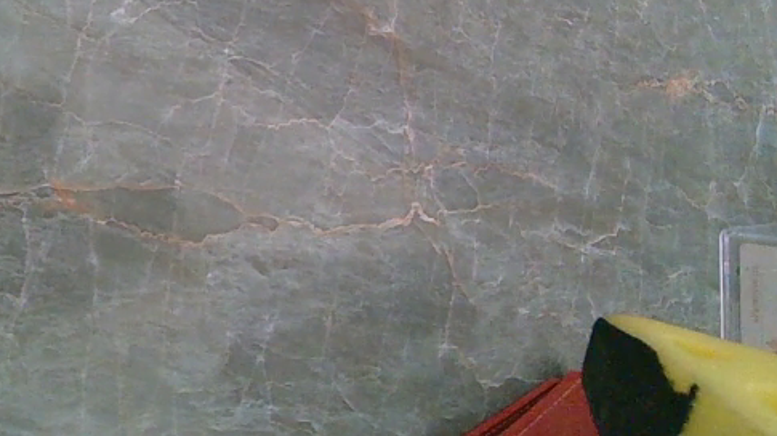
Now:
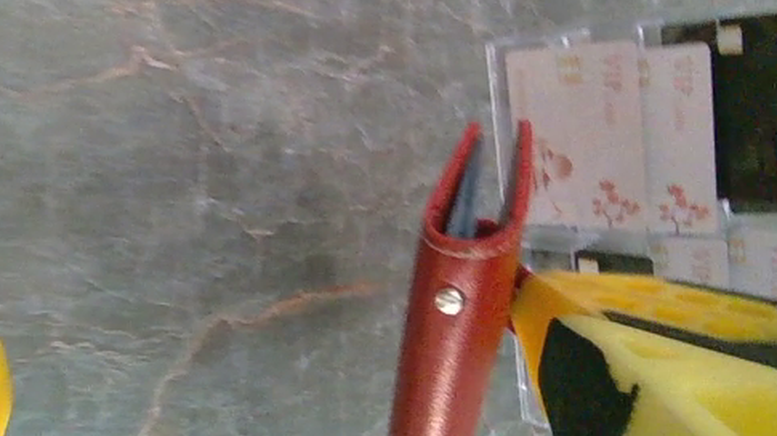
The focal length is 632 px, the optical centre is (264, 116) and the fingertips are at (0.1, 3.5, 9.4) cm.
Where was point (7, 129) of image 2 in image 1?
[308, 258]
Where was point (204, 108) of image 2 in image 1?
[458, 261]
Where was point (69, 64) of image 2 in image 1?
[361, 211]
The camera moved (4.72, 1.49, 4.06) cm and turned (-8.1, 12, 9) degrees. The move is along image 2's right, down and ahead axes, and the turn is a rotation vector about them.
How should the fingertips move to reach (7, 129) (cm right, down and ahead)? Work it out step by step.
Same point in image 1: (308, 258)
Lens distortion: small
With the camera's turn undone = (308, 258) rotated by (8.1, -12, -9) degrees = (190, 169)
Disparity in x = 190 - 7 = 183 px
Pixels from centre = 190 - 264 = -74 px
Depth = (focal length * move right - pixels from centre * move ahead) / disparity = (632 * 4.72 - (-74) * 4.06) / 183 = (2983.04 - (-300.44)) / 183 = 3283.48 / 183 = 17.9 cm
Right of the camera = (x - centre x) * depth / focal length = (7 - 264) * 17.9 / 632 = -7.3 cm
Down from the camera = (y - centre y) * depth / focal length = (129 - 116) * 17.9 / 632 = 0.4 cm
Offset = (right, down, depth) - fingertips = (-7.3, 0.4, 17.9) - (0.1, 3.5, 9.4) = (-7.4, -3.1, 8.5) cm
Between the fingers? no
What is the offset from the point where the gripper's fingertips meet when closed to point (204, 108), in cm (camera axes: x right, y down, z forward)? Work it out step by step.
Same point in image 1: (458, 261)
Lens distortion: small
With the camera's turn undone = (458, 261) rotated by (8.1, -12, -9) degrees = (330, 145)
Disparity in x = 330 - 204 = 126 px
Pixels from centre = 330 - 264 = 66 px
Depth = (focal length * move right - pixels from centre * move ahead) / disparity = (632 * 4.72 - 66 * 4.06) / 126 = (2983.04 - 267.96) / 126 = 2715.08 / 126 = 21.5 cm
Right of the camera = (x - centre x) * depth / focal length = (204 - 264) * 21.5 / 632 = -2.0 cm
Down from the camera = (y - centre y) * depth / focal length = (108 - 116) * 21.5 / 632 = -0.3 cm
Offset = (right, down, depth) - fingertips = (-2.0, -0.3, 21.5) - (0.1, 3.5, 9.4) = (-2.1, -3.8, 12.1) cm
Between the fingers? no
